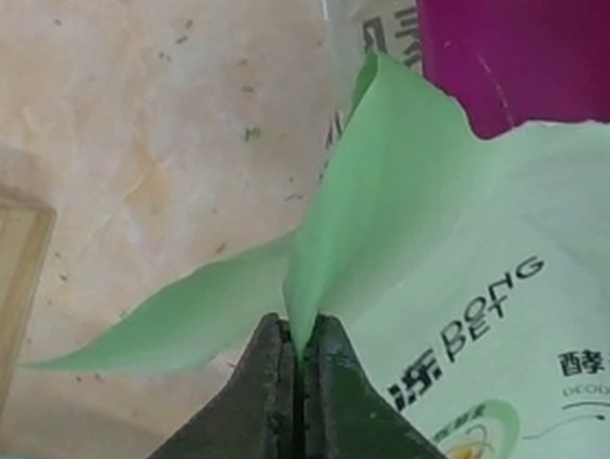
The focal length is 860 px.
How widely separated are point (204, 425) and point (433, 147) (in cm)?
8.5

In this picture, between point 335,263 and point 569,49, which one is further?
point 569,49

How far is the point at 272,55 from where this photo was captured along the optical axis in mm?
469

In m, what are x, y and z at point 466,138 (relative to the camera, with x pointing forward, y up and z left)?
(0.167, 0.018, -0.032)

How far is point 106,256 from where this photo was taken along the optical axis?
0.499m

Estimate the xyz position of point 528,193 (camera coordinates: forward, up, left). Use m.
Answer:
(0.181, 0.008, -0.047)

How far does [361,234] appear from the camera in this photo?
15.9 centimetres

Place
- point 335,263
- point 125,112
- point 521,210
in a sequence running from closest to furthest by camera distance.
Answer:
point 335,263
point 521,210
point 125,112

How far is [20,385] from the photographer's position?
0.516 meters

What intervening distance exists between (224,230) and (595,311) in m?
0.294

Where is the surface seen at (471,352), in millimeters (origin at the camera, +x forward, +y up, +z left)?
(192, -28, -37)

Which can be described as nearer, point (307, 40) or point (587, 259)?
point (587, 259)

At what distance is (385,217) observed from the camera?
0.530 feet

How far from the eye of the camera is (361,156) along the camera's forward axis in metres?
0.158

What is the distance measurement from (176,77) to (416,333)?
1.115ft

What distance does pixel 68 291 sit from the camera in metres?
0.507

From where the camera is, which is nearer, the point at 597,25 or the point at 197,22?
the point at 597,25

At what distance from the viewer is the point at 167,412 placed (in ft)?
1.583

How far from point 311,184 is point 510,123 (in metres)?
0.217

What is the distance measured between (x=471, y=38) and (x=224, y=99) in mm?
264

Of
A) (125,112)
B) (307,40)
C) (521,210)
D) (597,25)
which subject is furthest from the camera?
(125,112)

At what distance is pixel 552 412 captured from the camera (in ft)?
0.712

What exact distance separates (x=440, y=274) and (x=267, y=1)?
0.327 metres
